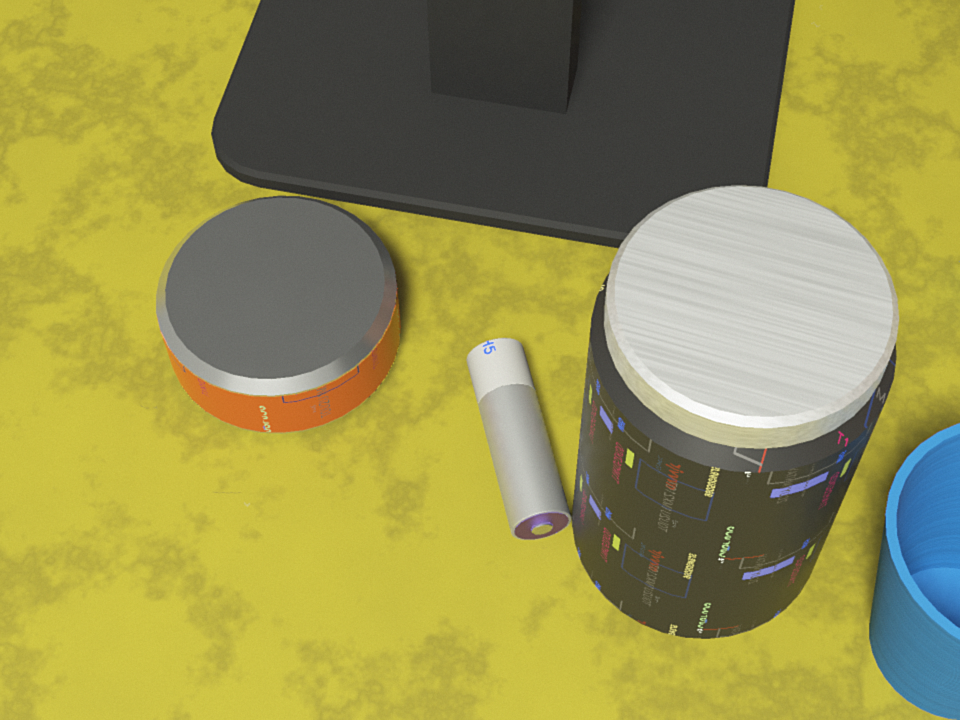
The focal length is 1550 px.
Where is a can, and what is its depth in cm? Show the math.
Location: (280, 313)
Edges: (160, 328), (398, 301)
Span in pixels = √((398 - 160)² + (328 - 301)²) = 240 px
Real span ≈ 8.3 cm
Distance from the camera = focal length × real span / span in pixels = 1550 × 8.3 / 240 = 53.6 cm
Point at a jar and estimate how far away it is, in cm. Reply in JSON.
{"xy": [727, 405], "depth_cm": 39.3}
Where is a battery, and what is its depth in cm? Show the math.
Location: (518, 440)
Edges: (493, 340), (544, 537)
Span in pixels = √((544 - 493)² + (537 - 340)²) = 203 px
Real span ≈ 7.3 cm
Distance from the camera = focal length × real span / span in pixels = 1550 × 7.3 / 203 = 55.7 cm
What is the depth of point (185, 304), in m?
0.541
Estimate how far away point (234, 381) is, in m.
0.526
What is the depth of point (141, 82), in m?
0.640
